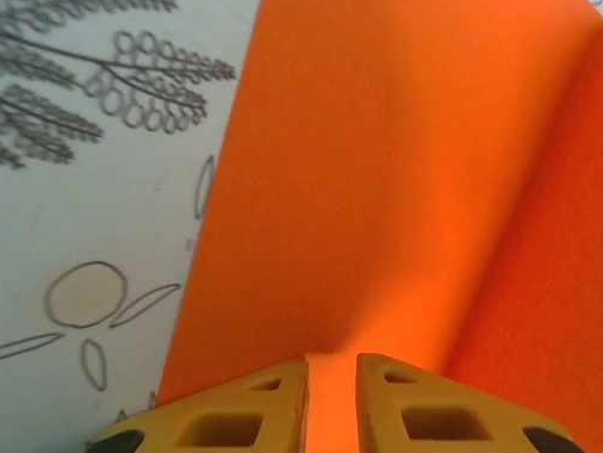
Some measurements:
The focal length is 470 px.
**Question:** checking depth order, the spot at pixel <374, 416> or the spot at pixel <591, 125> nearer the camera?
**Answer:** spot at pixel <374, 416>

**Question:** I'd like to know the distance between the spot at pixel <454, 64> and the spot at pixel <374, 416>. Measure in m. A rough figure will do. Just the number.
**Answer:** 0.06

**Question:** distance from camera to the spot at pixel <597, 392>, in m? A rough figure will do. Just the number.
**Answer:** 0.10

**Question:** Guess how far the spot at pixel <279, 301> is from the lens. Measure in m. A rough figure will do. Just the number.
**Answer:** 0.08

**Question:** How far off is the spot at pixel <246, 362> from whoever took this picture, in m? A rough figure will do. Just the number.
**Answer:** 0.08

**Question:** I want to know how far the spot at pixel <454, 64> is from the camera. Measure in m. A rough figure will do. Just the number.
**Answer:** 0.08

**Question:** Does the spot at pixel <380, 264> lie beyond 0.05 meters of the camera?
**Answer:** Yes

